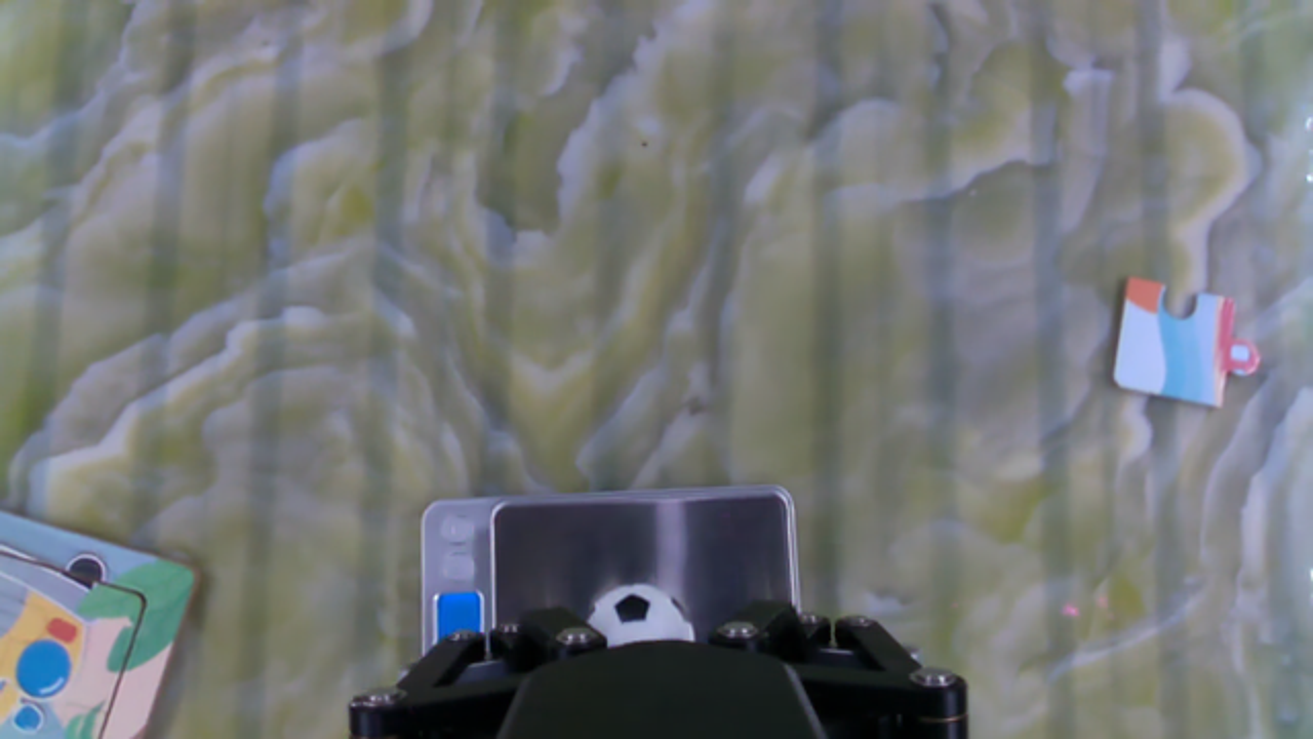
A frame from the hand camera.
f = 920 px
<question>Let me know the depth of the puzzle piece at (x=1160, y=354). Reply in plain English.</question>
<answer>334 millimetres from the camera.</answer>
